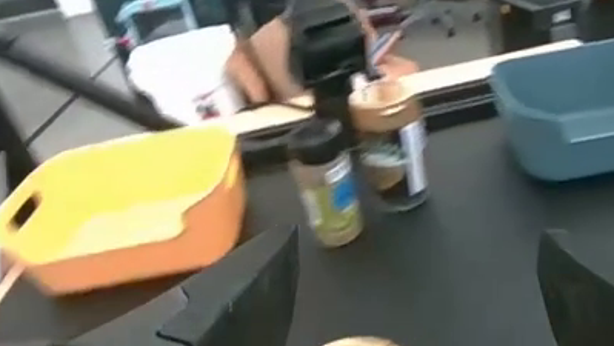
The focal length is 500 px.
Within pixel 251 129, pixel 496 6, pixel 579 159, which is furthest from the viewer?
pixel 496 6

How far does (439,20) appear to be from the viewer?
3434 millimetres

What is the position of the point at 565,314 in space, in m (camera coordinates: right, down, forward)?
(0.048, 0.027, 0.088)

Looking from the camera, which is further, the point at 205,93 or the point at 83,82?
the point at 205,93

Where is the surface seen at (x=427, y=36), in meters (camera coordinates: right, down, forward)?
(0.795, -0.905, 3.196)

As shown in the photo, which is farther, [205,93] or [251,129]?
[205,93]

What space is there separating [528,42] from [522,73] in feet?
5.615

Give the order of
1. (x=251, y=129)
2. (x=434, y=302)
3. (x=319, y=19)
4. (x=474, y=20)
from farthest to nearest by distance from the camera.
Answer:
(x=474, y=20), (x=251, y=129), (x=319, y=19), (x=434, y=302)

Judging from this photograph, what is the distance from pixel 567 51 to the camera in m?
0.488

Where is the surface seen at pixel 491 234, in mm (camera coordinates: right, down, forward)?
(154, 51, 400)

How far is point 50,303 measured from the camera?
0.478 m

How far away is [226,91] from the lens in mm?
2176

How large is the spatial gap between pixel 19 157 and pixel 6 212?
0.398ft

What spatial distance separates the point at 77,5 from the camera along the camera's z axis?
14.537 ft

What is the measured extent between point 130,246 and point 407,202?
0.238 metres

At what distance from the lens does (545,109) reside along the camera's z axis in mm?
517

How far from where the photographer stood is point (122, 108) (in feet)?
1.823

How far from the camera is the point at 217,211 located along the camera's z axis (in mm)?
437

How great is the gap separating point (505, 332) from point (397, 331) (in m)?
0.073

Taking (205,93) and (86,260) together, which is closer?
(86,260)

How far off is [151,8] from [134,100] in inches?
80.15

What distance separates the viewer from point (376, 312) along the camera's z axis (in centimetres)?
36.5

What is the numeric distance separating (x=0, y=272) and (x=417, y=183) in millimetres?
415
